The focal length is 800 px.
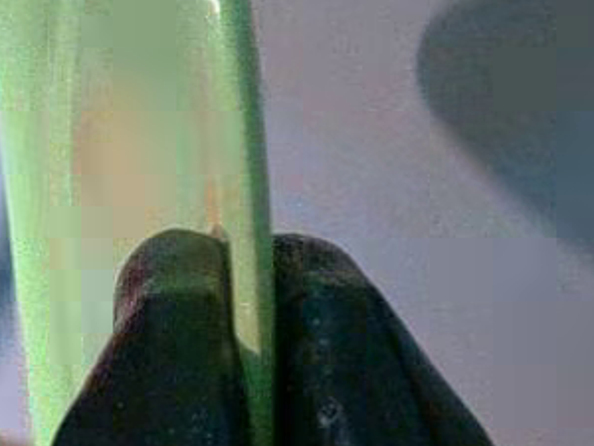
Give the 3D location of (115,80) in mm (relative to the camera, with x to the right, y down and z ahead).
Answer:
(-37, -29, 158)

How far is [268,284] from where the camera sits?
0.076m

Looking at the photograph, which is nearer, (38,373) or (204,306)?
(204,306)

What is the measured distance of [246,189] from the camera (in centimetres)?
7.8

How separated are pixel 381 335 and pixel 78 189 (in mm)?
129

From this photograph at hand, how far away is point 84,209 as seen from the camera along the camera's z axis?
184mm

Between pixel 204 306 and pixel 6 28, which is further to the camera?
pixel 6 28

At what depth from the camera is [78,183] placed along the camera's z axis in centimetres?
18.4

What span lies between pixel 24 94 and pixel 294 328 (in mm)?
158

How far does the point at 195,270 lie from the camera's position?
0.251 ft

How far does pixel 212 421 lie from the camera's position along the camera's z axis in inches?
2.49

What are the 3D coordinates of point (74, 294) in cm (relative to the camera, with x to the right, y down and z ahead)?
(-5.6, 1.8, 19.6)

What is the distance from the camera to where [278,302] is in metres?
0.077

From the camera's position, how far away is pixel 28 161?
0.695 feet

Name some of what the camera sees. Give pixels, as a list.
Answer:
- plate (117, 68)

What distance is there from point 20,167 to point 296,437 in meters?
0.170

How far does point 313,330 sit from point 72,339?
0.475 ft
